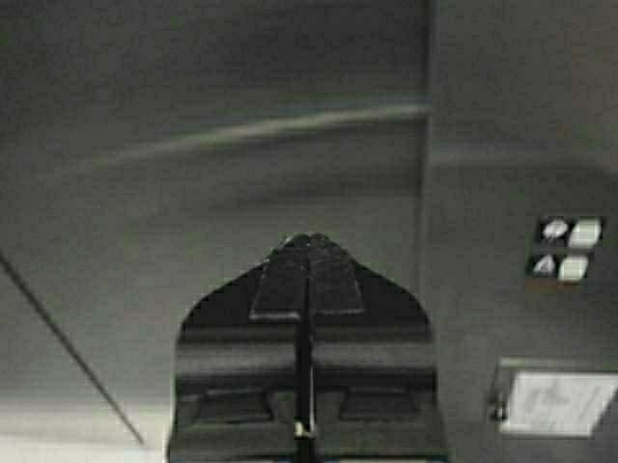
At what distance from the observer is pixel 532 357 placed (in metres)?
0.386

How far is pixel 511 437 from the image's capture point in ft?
1.617

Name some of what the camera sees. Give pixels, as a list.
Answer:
- steel wall [194, 193]
